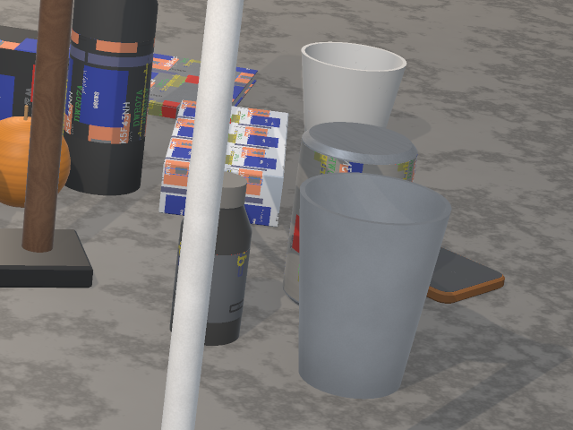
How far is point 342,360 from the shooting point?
1.00 metres

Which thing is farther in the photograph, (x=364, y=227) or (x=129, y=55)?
(x=129, y=55)

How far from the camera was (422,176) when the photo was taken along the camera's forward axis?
55.91 inches

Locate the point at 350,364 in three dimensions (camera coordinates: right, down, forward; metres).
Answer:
(0.036, 0.085, 1.003)

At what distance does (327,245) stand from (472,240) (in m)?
0.33

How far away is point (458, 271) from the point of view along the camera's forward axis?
47.35 inches

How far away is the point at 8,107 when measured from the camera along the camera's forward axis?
1.36 metres

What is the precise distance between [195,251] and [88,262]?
407 millimetres

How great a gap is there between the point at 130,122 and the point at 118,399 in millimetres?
342

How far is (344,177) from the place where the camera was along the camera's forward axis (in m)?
1.04

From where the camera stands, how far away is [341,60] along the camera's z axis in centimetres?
147.4

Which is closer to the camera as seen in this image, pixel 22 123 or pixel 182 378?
pixel 182 378

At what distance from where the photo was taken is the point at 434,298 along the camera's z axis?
1168 millimetres

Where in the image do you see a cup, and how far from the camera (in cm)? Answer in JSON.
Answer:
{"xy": [363, 278], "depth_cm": 97.8}

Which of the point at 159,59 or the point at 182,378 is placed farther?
the point at 159,59

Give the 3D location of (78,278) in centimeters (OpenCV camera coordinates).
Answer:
(-13.1, 4.0, 111.2)

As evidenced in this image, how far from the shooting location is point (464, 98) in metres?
1.66

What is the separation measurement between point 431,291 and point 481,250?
4.57 inches
